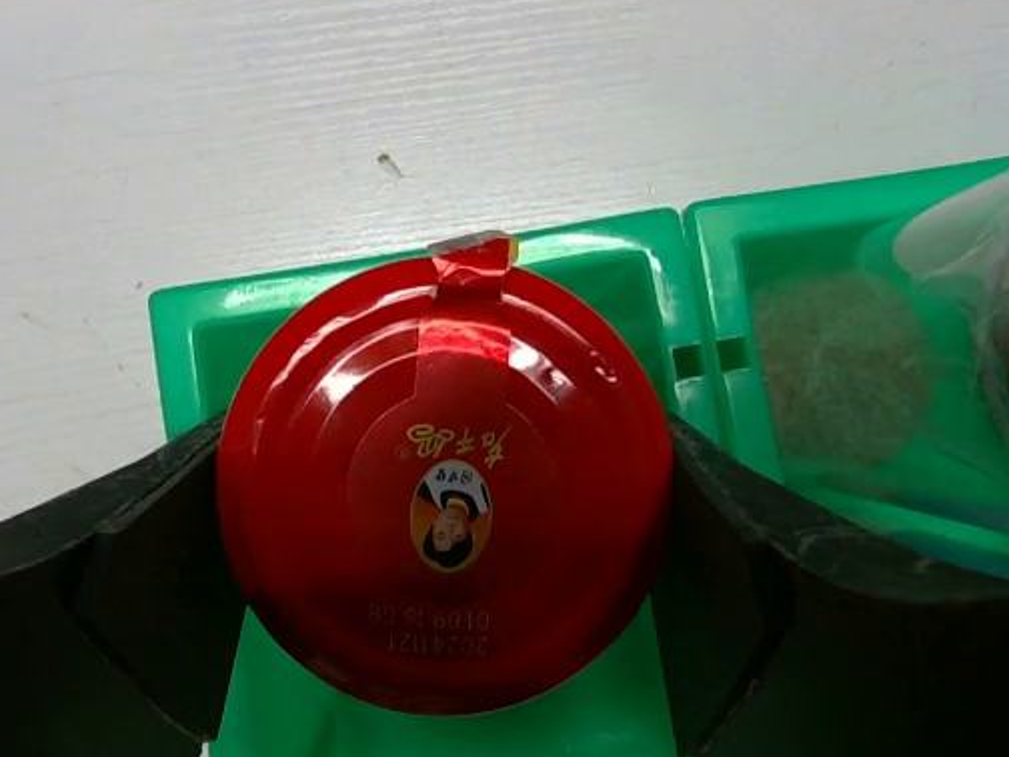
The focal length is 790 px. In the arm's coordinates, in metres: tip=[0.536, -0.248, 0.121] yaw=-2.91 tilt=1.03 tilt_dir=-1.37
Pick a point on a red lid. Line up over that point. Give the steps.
Red lid: pixel (445, 467)
Spot straight below the gripper: (453, 422)
Gap right in the image: about -0.001 m
Gap up in the image: about -0.008 m
Image right, in the arm's axes = (cos(yaw), sin(yaw)) = (cos(-2.91), sin(-2.91)) = (-0.973, -0.230)
Image up, in the arm's axes = (-sin(yaw), cos(yaw)) = (0.230, -0.973)
Move = gap right * image right + gap up * image up = -0.001 * (-0.973, -0.230) + (-0.008) * (0.230, -0.973) = (-0.001, 0.008) m
Goal = tip + move = (0.536, -0.248) + (-0.001, 0.008) = (0.535, -0.240) m
Distance to move = sqrt((-0.001)^2 + 0.008^2) = 0.008 m
Lined up already (within 0.02 m)? 0.008 < 0.02, so yes
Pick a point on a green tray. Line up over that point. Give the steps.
Green tray: pixel (671, 285)
Spot straight below the gripper: (453, 422)
Gap right in the image: about 0.048 m
Gap up in the image: about 0.031 m
Image right, in the arm's axes = (cos(yaw), sin(yaw)) = (cos(-2.91), sin(-2.91)) = (-0.973, -0.230)
Image up, in the arm's axes = (-sin(yaw), cos(yaw)) = (0.230, -0.973)
Move = gap right * image right + gap up * image up = 0.048 * (-0.973, -0.230) + 0.031 * (0.230, -0.973) = (-0.040, -0.041) m
Goal = tip + move = (0.536, -0.248) + (-0.040, -0.041) = (0.496, -0.289) m
Distance to move = sqrt((-0.040)^2 + (-0.041)^2) = 0.057 m
Lined up already (within 0.02 m)? 0.057 >= 0.02, so no
